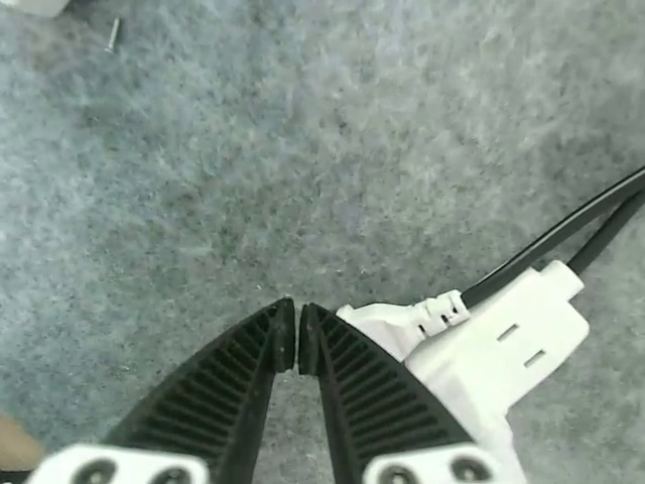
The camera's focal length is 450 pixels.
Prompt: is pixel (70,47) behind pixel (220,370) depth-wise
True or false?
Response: true

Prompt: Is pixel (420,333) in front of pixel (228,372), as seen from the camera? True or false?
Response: false

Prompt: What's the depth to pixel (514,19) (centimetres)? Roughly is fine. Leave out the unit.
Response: 13

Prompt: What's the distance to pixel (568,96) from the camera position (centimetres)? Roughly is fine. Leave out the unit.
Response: 13

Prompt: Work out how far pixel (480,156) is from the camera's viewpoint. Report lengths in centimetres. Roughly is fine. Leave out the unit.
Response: 14

